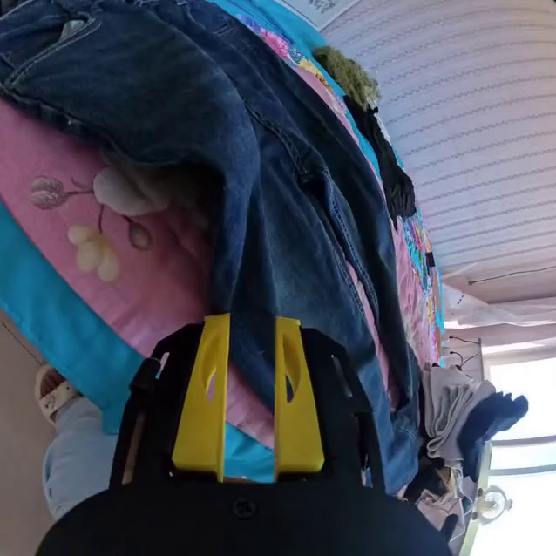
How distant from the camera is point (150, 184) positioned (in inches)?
7.02

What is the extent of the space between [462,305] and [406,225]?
163.0 centimetres

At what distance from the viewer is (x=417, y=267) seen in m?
1.153

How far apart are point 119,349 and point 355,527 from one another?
0.200 meters

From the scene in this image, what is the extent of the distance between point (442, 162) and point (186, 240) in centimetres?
227.7

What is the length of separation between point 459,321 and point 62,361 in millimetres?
2894

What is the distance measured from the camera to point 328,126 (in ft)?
1.385

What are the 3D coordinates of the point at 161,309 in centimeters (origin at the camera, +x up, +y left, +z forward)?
(-2.3, 9.1, 17.6)

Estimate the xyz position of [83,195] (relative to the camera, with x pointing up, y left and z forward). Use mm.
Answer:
(67, 141, 142)

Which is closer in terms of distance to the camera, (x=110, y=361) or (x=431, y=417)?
(x=110, y=361)

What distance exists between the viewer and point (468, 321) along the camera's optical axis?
209.2cm

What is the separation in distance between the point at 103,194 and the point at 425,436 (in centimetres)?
105.3

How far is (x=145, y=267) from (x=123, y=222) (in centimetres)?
3.9

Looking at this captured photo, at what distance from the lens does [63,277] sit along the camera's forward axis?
0.132m

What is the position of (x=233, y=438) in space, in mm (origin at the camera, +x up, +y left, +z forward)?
(-161, 42, 210)

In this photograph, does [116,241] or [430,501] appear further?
[430,501]

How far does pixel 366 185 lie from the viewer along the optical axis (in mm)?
444

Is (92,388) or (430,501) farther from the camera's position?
(430,501)

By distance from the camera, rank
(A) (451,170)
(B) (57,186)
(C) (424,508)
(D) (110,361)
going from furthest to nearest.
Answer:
1. (A) (451,170)
2. (C) (424,508)
3. (D) (110,361)
4. (B) (57,186)

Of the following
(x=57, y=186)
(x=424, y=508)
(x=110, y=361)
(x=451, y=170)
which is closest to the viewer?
(x=57, y=186)

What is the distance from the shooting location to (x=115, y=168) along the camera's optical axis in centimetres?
16.0

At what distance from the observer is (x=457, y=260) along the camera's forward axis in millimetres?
2096

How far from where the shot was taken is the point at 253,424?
0.222 metres
